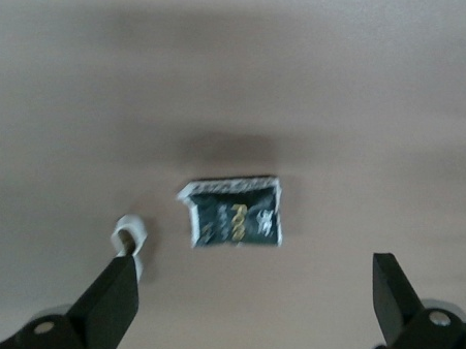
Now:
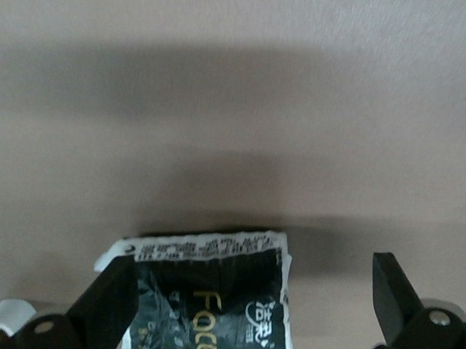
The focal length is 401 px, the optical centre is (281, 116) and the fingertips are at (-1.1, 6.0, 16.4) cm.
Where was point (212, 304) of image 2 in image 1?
[242, 211]
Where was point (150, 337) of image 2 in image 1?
[210, 229]
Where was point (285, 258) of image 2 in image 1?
[278, 190]
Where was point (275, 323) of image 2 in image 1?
[273, 221]
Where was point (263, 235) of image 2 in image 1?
[267, 179]
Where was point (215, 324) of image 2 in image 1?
[244, 220]
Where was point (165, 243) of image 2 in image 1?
[215, 183]
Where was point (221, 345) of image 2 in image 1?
[246, 233]
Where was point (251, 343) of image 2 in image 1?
[260, 232]
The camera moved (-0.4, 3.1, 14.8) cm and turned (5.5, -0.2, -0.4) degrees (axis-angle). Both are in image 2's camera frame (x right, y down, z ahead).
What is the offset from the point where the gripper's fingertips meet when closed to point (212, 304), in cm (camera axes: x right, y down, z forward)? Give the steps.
Same point in image 1: (242, 211)
Lens distortion: small
With the camera's turn undone = (242, 211) rotated by (-5.5, 0.2, 0.4) degrees = (242, 252)
Parallax in y = 252 − 304 = -52 px
Pixels from centre = 252 − 116 = 136 px
Depth = (focal length × move down − pixels from centre × move ahead) / parallax = (401 × 3.1 − 136 × 14.8) / (-52) = (1243.1 − 2012.8) / (-52) = -769.7 / (-52) = 14.8 cm
Right of the camera = (x − centre x) × depth / focal length = (212 − 281) × 14.8 / 401 = -2.5 cm
Down from the camera = (y − centre y) × depth / focal length = (304 − 116) × 14.8 / 401 = 6.9 cm
Offset = (right, down, depth) − fingertips = (-2.5, 6.9, 14.8) − (-1.1, 6.0, 16.4) = (-1.4, 0.9, -1.6) cm
Would the fingertips close on that exact spot? yes
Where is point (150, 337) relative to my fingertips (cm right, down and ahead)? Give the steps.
Same point in image 1: (210, 229)
Lens distortion: small
With the camera's turn undone = (210, 229) rotated by (-5.5, 0.2, 0.4) degrees = (208, 271)
Parallax in y = 271 − 337 = -66 px
Pixels from centre = 271 − 116 = 155 px
Depth = (focal length × move down − pixels from centre × move ahead) / parallax = (401 × 3.1 − 155 × 14.8) / (-66) = (1243.1 − 2294) / (-66) = -1050.9 / (-66) = 15.9 cm
Right of the camera ≈ -5.3 cm
Down from the camera ≈ 8.9 cm
Offset = (right, down, depth) − fingertips = (-5.3, 8.9, 15.9) − (-1.1, 6.0, 16.4) = (-4.2, 2.9, -0.5) cm
Would the fingertips close on that exact spot? no
